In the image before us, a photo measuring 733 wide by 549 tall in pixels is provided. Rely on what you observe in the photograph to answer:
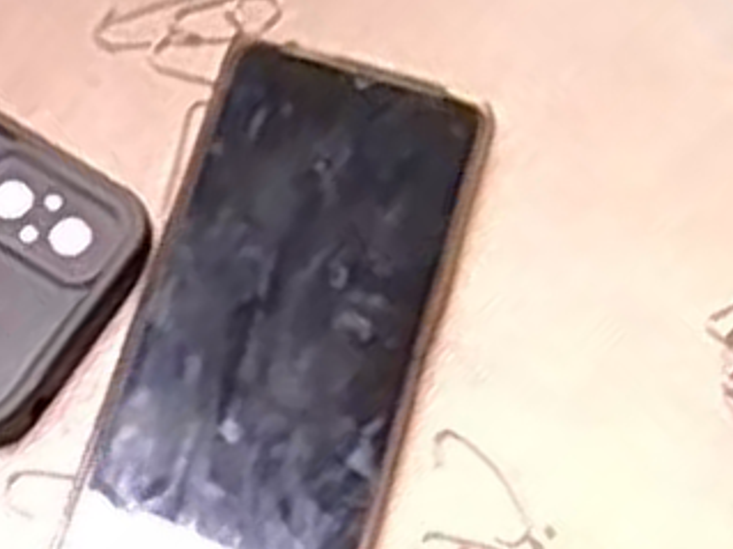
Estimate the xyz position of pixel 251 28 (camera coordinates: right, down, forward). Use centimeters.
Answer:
(-3.4, -7.3, 50.1)

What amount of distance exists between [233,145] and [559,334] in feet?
0.344

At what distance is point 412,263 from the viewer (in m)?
0.462

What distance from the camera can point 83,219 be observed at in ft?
1.517

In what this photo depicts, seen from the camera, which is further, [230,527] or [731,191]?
[731,191]

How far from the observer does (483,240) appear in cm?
47.6

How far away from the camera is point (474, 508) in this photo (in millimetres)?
449

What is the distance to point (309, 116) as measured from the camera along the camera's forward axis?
476 mm

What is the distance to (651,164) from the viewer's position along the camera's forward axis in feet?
1.594

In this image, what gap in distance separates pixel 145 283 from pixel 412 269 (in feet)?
0.239

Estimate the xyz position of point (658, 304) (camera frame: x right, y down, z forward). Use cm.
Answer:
(8.1, 0.8, 47.3)

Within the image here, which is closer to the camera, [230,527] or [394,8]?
[230,527]

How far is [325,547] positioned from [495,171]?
0.121 metres

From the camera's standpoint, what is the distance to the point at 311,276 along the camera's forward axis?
0.458 metres

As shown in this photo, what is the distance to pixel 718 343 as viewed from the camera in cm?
46.9

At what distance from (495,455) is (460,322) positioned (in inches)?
1.51

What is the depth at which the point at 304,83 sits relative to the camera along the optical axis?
0.480 metres

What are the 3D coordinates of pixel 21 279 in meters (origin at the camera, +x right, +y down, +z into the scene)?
(-0.094, 0.001, 0.456)

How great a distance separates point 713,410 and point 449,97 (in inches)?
4.50

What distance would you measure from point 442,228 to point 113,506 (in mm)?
118
